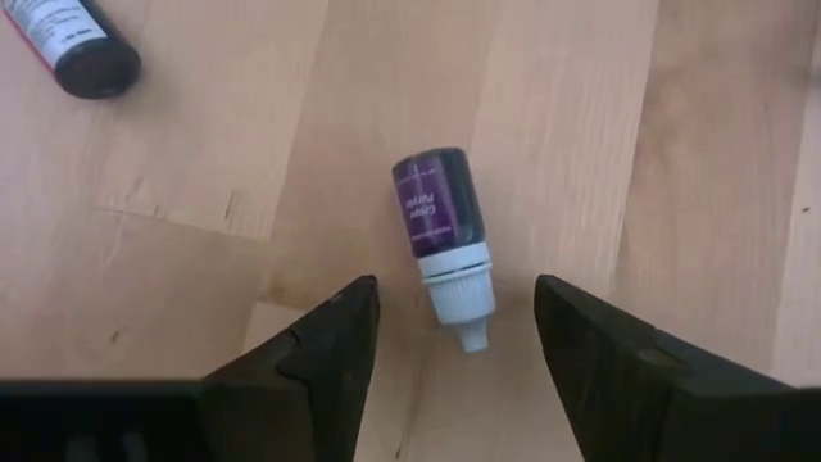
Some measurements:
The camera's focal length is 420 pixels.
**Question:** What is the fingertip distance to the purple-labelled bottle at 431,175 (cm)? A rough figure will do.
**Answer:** 4 centimetres.

